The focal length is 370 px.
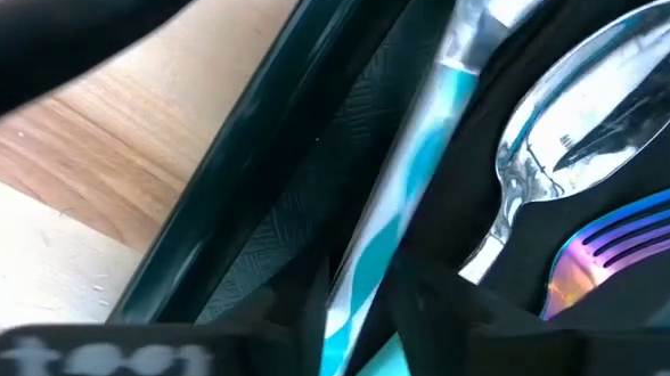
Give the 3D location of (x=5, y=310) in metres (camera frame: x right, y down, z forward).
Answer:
(-0.097, 0.036, 0.105)

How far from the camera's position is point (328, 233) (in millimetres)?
104

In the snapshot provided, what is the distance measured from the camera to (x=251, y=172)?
9.4 centimetres

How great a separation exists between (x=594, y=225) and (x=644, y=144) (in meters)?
0.026

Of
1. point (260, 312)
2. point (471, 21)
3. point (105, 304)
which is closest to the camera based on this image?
point (260, 312)

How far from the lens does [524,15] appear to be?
0.279ft

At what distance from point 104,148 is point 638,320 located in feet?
0.570

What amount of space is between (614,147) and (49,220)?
0.153m

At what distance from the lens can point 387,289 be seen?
4.05 inches

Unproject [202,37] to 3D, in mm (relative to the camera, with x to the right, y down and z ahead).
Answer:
(-32, -37, 89)

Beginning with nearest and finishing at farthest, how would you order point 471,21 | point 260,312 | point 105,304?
point 260,312, point 471,21, point 105,304

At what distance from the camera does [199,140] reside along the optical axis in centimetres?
9.7

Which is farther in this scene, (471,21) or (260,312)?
(471,21)

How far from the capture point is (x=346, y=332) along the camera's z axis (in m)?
0.095

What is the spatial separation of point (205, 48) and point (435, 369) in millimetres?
89

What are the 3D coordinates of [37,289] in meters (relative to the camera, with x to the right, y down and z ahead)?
(-0.087, 0.030, 0.104)

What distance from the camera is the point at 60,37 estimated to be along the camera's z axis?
0.081 meters

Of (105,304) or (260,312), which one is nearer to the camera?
(260,312)

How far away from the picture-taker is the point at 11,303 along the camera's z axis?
0.105 m

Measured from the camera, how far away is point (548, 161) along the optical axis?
9.7cm

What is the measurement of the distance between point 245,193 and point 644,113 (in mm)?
104

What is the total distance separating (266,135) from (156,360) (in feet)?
0.209
